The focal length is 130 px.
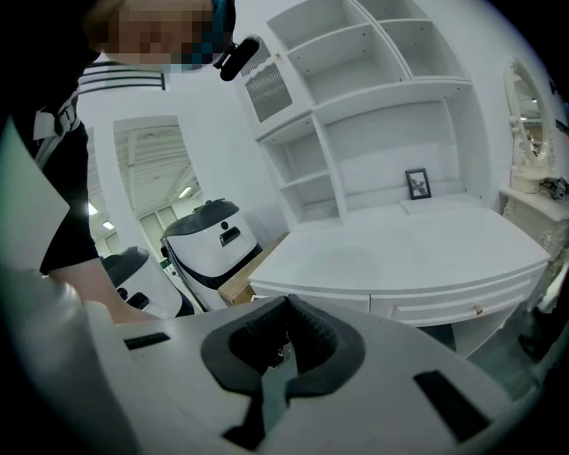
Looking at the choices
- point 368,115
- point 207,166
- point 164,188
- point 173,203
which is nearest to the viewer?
point 368,115

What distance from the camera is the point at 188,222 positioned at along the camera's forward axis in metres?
0.72

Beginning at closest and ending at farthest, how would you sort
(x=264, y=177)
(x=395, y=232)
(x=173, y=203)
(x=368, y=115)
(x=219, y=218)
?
(x=395, y=232), (x=368, y=115), (x=219, y=218), (x=264, y=177), (x=173, y=203)

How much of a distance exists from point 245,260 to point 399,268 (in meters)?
0.91

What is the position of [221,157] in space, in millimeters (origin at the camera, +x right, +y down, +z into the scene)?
(-590, -673, 1098)

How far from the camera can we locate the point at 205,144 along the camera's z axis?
1119 mm

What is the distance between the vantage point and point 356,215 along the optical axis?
0.67 m

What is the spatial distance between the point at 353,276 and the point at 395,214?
1.442 ft

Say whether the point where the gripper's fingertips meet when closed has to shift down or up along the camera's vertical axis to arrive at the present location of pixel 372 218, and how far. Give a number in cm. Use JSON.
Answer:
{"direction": "up", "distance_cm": 10.8}

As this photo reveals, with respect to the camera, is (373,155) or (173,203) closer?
(373,155)

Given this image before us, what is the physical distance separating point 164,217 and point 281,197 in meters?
5.78

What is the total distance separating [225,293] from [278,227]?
69.8 cm

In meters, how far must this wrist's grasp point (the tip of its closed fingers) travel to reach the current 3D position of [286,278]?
0.32

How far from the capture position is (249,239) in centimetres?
103.2

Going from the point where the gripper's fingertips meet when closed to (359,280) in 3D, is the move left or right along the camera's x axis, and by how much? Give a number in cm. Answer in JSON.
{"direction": "right", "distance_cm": 19.8}

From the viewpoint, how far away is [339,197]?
1.877 feet

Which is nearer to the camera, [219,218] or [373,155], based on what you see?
[373,155]

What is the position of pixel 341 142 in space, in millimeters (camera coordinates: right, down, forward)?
(323, -496, 651)

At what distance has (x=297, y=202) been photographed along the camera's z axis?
84.0cm

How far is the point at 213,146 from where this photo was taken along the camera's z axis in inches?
42.53

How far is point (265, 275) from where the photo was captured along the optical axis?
18.59 inches

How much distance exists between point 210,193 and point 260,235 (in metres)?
0.78

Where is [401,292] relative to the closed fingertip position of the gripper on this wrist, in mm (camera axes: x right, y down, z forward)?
(268, 89, 121)

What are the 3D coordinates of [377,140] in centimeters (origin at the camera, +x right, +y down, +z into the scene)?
(49.9, -48.0, 56.1)

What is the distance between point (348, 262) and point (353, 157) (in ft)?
2.01

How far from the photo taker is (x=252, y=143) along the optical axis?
90.4 centimetres

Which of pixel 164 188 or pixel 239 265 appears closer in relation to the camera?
pixel 239 265
